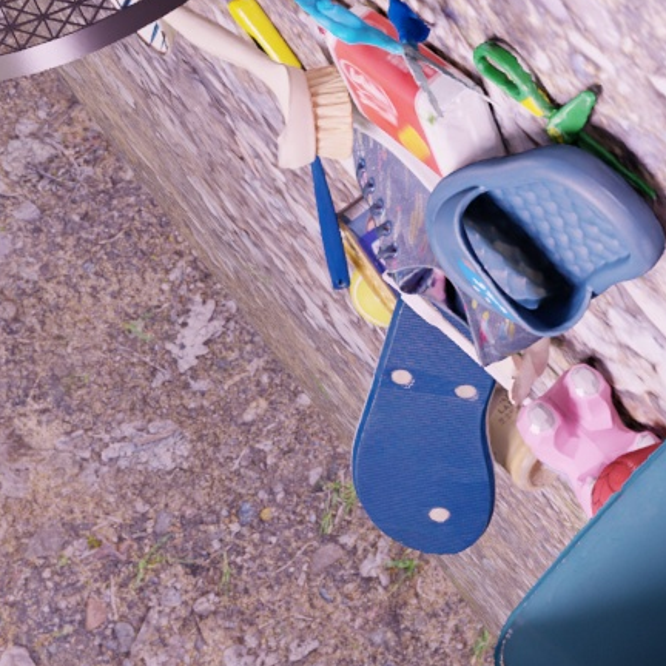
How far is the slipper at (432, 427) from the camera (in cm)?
108.7
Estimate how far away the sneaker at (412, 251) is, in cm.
89.7
